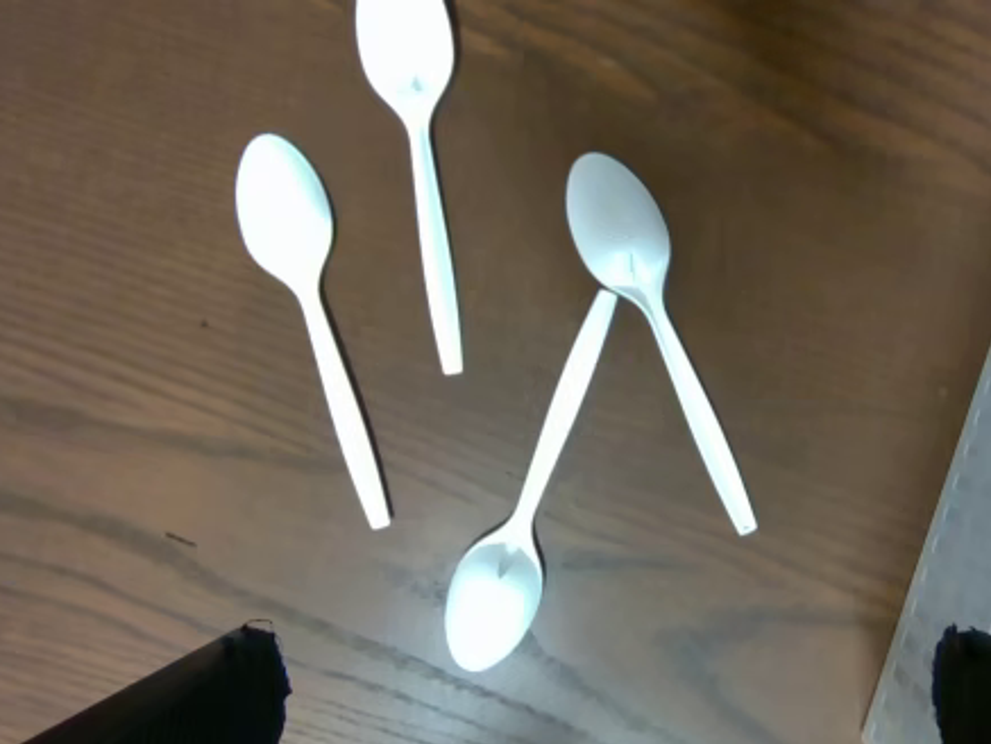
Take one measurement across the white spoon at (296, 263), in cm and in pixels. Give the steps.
True size ≈ 14.0 cm
Edges: (264, 134), (347, 466)
Apparent size = √((347 − 264)² + (466 − 134)²) = 342 px
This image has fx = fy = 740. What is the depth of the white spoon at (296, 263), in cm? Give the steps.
Depth = focal length × true size ÷ apparent size = 740 × 14.0 ÷ 342 = 30.3 cm
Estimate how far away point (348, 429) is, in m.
0.304
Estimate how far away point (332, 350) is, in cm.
30.2
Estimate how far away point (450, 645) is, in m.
0.307
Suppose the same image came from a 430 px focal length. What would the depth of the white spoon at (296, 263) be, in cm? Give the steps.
Depth = focal length × true size ÷ apparent size = 430 × 14.0 ÷ 342 = 17.6 cm
